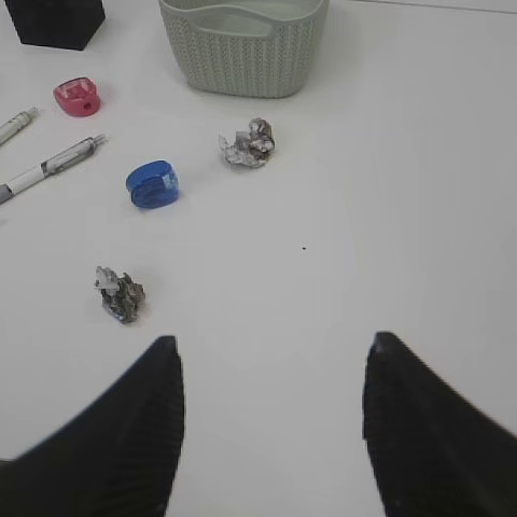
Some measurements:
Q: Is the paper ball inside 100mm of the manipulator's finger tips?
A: no
